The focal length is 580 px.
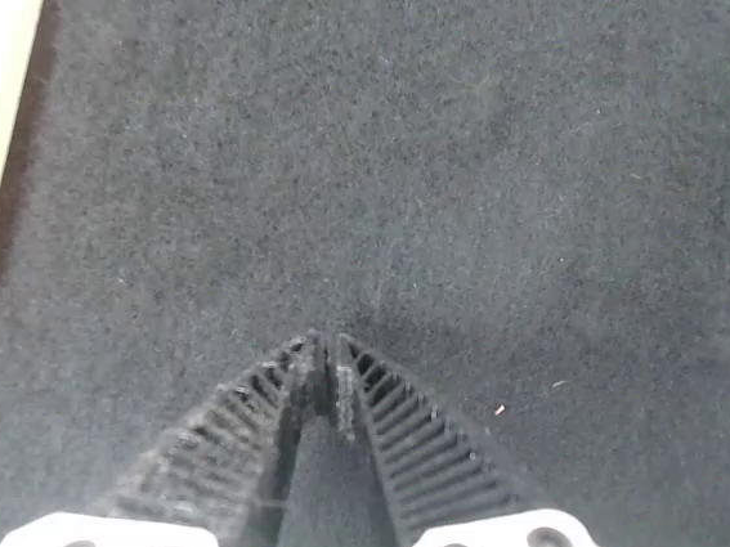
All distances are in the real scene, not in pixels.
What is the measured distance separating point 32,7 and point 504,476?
147 millimetres

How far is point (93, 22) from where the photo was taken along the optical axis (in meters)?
0.141

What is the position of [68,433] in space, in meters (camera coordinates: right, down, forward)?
(-0.068, 0.036, 0.135)

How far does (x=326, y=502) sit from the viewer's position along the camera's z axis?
137 millimetres

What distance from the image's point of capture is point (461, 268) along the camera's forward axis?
0.143 meters

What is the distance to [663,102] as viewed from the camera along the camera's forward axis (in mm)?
149

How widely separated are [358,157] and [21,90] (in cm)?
8.2

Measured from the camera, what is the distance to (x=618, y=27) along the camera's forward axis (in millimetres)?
150

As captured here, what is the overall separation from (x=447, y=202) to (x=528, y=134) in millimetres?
27

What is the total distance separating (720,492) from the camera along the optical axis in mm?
143

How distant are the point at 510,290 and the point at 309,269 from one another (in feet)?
0.162

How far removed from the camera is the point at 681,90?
0.150 m

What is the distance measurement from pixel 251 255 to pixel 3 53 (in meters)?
0.076

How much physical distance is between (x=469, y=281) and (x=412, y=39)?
0.062 m

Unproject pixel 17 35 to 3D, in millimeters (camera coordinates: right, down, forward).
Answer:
(-83, -57, 139)

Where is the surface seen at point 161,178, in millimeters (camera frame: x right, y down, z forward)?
(-49, -23, 140)

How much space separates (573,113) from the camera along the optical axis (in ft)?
0.484

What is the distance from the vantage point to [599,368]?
0.143 meters
